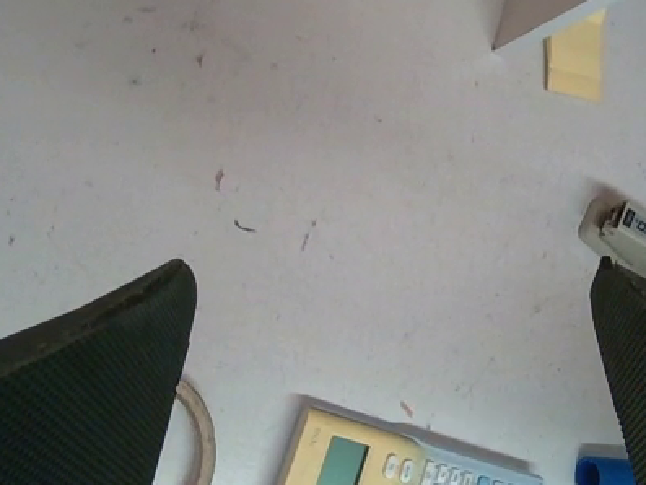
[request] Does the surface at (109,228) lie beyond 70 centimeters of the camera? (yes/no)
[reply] No.
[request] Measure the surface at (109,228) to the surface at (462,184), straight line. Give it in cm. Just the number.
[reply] 20.4
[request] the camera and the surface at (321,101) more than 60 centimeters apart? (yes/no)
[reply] No.
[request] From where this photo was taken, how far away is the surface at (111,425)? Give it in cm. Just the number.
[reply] 11.3
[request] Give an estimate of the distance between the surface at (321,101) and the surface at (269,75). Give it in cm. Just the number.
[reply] 3.2
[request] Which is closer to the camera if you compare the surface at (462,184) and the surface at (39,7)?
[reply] surface at (39,7)
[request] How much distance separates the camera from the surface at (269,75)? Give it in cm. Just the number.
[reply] 35.0
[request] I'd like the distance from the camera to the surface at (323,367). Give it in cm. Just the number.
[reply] 35.1
